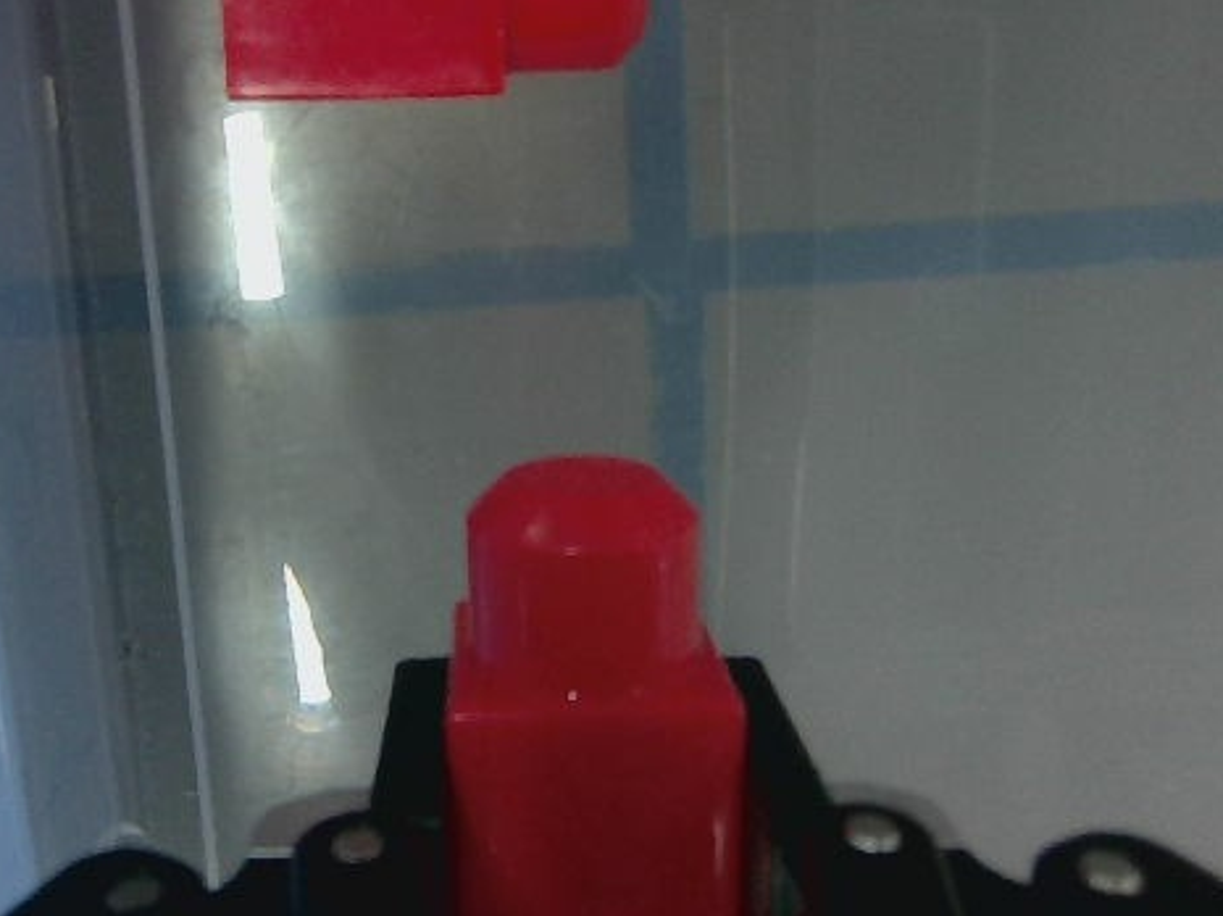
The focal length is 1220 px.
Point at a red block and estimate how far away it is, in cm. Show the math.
Pixel: (595, 712)
Edge pixels: (451, 689), (735, 689)
Size in pixels = 735 − 451 = 284 px
Actual size ≈ 3.0 cm
Distance from the camera = focal length × actual size / size in pixels = 1220 × 3.0 / 284 = 12.9 cm
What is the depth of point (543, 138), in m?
0.202
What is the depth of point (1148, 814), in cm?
23.6
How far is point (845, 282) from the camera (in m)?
0.210
